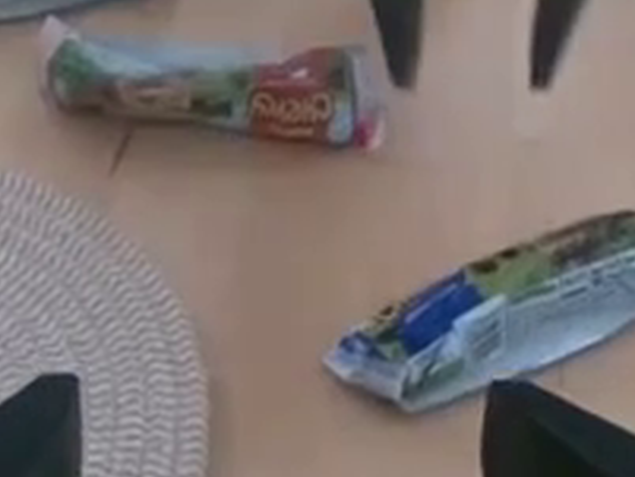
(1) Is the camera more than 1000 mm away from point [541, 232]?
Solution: No
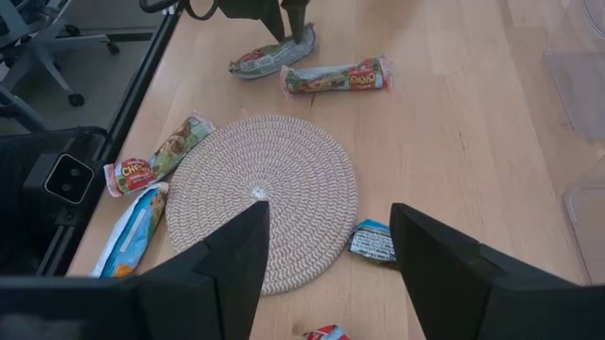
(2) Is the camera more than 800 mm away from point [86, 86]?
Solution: Yes
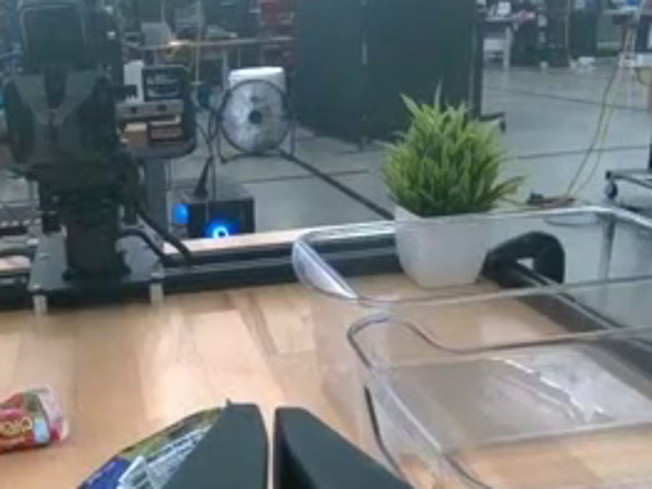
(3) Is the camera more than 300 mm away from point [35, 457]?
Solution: Yes
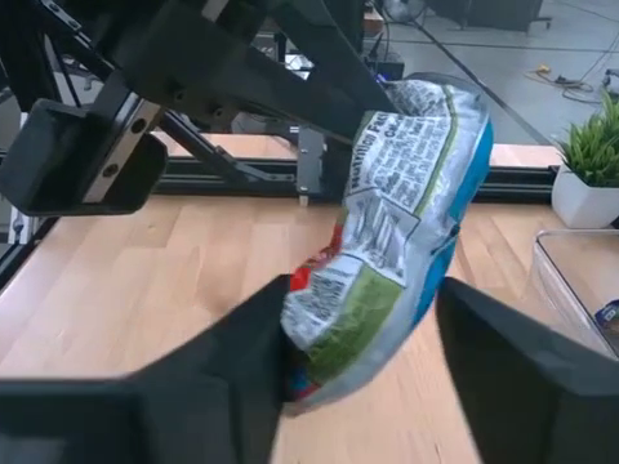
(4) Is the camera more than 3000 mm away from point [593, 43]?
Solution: Yes
